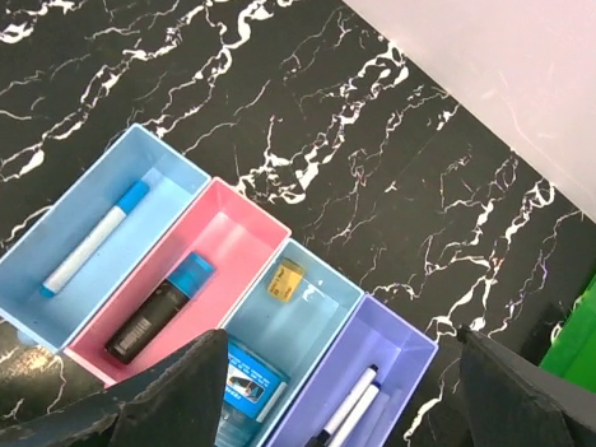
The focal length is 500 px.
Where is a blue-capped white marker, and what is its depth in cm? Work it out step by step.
Position in the image: (57, 278)
Opposite edges: (43, 295), (145, 183)
Apparent size = sqrt((145 - 43)**2 + (295 - 183)**2) = 151 px
True size ~ 12.3 cm
Distance = focal length * true size / apparent size = 500 * 12.3 / 151 = 40.7 cm
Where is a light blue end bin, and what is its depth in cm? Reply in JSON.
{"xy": [7, 289], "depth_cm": 36.5}
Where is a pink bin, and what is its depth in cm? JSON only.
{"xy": [222, 227], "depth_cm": 44.8}
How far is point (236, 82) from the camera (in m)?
0.485
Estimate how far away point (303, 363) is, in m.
0.409
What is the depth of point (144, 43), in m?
0.471
